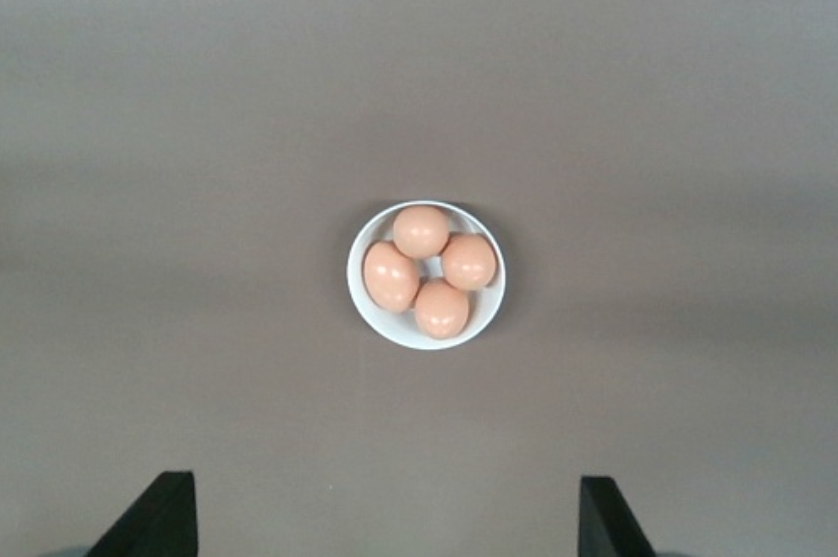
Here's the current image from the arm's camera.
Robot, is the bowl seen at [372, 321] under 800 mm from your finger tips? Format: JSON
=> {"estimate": true}
